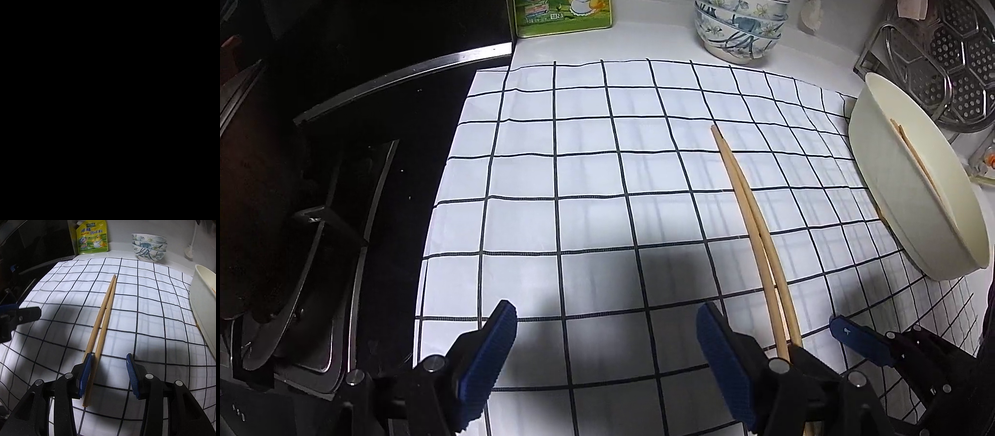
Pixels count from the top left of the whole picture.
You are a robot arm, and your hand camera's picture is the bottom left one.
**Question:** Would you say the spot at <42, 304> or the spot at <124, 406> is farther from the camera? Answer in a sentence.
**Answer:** Between the spot at <42, 304> and the spot at <124, 406>, the one lying at greater depth is the spot at <42, 304>.

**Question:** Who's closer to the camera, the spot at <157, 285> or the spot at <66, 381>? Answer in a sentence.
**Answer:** From the camera's viewpoint, the closer of the spot at <157, 285> and the spot at <66, 381> is the spot at <66, 381>.

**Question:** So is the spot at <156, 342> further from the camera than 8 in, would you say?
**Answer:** No.

